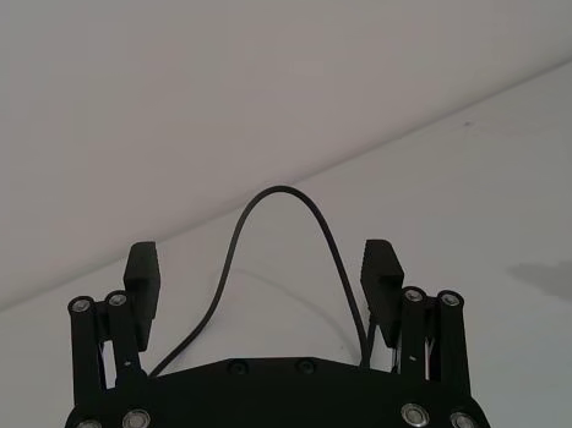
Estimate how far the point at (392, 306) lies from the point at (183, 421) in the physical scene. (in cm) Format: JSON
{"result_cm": 7.8}
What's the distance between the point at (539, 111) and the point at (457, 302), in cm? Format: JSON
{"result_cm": 51.4}
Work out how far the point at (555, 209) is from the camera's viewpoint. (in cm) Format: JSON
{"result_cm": 42.5}
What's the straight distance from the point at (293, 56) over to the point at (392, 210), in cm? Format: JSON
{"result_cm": 17.3}
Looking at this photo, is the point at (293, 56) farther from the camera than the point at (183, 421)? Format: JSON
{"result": true}
